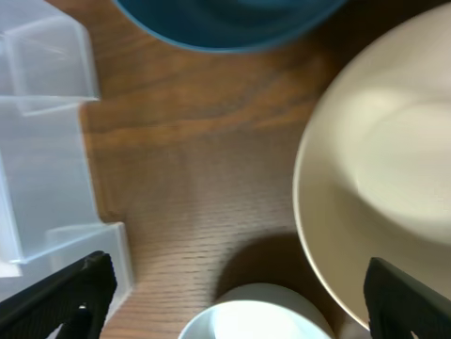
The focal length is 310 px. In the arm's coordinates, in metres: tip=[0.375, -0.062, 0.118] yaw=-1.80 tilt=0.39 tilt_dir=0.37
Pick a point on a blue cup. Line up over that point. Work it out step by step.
Blue cup: pixel (234, 26)
Where the gripper would land: (276, 198)
Gap right in the picture ≈ -0.031 m
Gap up in the picture ≈ 0.120 m
Picture right, in the arm's axes = (cos(yaw), sin(yaw)) = (cos(-1.80), sin(-1.80)) = (-0.227, -0.974)
Picture up, in the arm's axes = (-sin(yaw), cos(yaw)) = (0.974, -0.227)
Move = gap right × picture right + gap up × picture up = -0.031 × (-0.227, -0.974) + 0.120 × (0.974, -0.227) = (0.124, 0.003) m
New position = tip + move = (0.375, -0.062) + (0.124, 0.003) = (0.499, -0.059) m
Length of the move = √(0.124² + 0.003²) = 0.124 m
Lined up before the move (within 0.02 m)? 0.124 ≥ 0.02, so no
